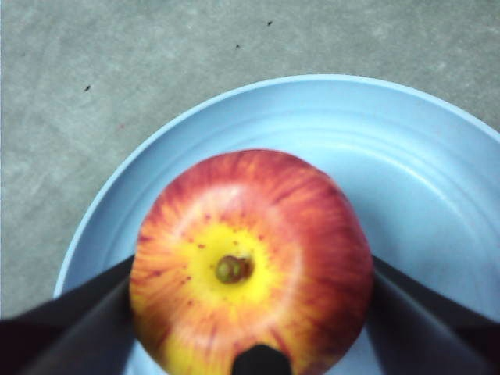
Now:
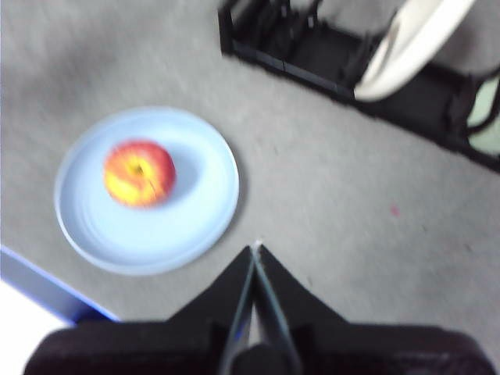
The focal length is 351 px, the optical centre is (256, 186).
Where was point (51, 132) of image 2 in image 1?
[93, 110]
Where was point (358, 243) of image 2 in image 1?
out of view
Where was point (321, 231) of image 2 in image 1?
out of view
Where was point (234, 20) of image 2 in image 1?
out of view
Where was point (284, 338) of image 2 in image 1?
on the gripper
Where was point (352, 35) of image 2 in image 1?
out of view
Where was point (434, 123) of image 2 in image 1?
out of view
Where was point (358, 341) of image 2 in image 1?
on the gripper
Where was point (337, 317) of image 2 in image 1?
on the gripper
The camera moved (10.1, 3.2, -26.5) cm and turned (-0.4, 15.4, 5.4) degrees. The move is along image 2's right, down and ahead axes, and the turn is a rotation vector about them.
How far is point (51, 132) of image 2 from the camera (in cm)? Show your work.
Same point in image 1: (93, 110)
Lens distortion: small
Without the rotation = (93, 110) rotated by (0.4, -15.4, -5.4) degrees = (-51, 116)
Parallax in x = -51 - 51 = -102 px
Pixels from centre = -51 - 256 = -307 px
Depth = (focal length · move right - pixels from centre · move ahead) / parallax = (351 · 10.1 - (-307) · (-26.5)) / (-102) = (3545.1 - 8135.5) / (-102) = -4590.4 / (-102) = 45.0 cm
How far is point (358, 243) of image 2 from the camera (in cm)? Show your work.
Same point in image 1: out of view, so can't triangulate
Depth ≈ 40.2 cm
